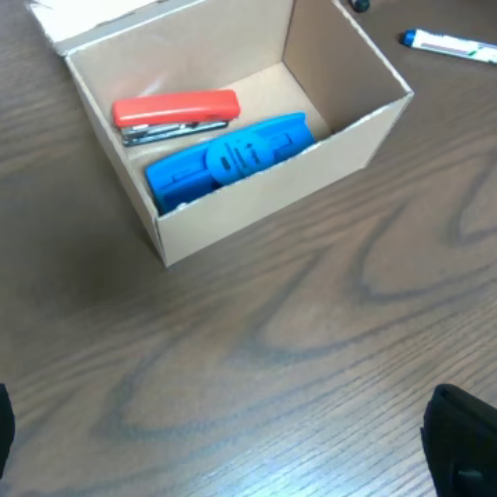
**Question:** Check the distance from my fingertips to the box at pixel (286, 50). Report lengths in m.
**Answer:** I estimate 0.380 m.

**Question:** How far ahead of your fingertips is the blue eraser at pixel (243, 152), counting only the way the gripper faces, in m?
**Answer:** Around 0.280 m forward.

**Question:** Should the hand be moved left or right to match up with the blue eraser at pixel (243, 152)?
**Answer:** Right.

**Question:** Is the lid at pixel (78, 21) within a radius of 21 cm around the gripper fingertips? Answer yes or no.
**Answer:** no

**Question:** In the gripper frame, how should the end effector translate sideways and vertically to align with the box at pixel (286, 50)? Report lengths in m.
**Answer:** Move the gripper 0.064 m right and 0.056 m up.

